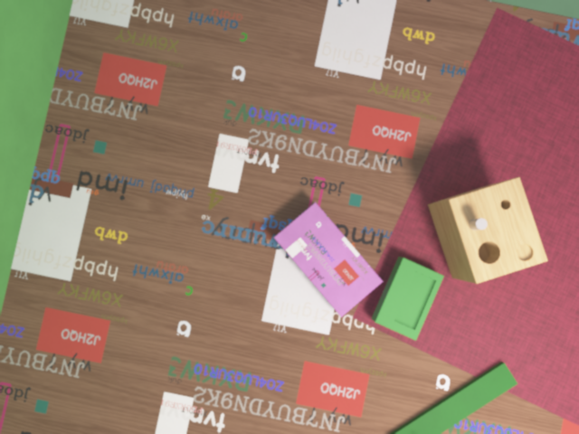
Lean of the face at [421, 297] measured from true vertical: 90°
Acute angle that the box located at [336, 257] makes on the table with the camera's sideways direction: 50°
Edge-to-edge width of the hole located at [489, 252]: 2.4 cm
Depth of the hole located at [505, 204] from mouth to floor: 1.8 cm
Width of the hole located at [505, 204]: 1.1 cm
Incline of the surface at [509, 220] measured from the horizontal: 0°
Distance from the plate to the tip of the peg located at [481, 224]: 2.1 cm
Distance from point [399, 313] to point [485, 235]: 13.1 cm
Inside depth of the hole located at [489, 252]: 2.8 cm
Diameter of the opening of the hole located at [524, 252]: 1.8 cm
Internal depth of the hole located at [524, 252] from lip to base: 0.5 cm
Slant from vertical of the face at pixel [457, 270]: 0°
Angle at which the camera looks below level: 87°
